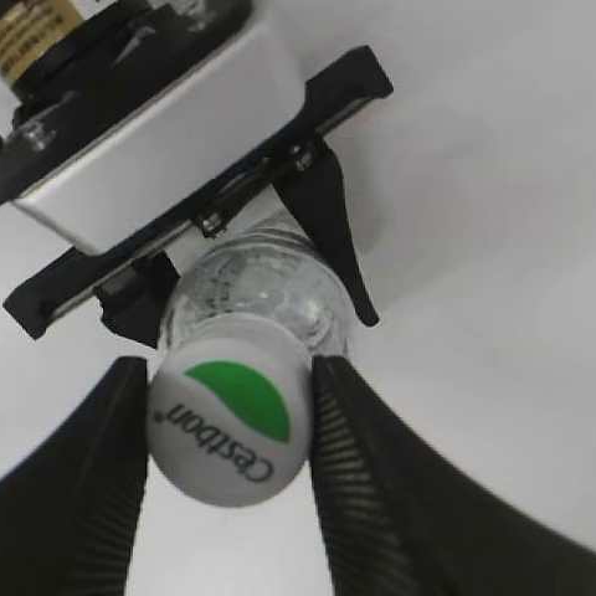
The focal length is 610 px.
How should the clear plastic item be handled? Grip it gently so its thin plastic walls don't get crushed.
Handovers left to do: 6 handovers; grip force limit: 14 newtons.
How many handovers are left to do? There are 6 handovers left to do.
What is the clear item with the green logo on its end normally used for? Holding a drink
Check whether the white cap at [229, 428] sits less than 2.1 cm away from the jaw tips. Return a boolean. true
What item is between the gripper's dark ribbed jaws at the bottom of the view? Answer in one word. Bottle
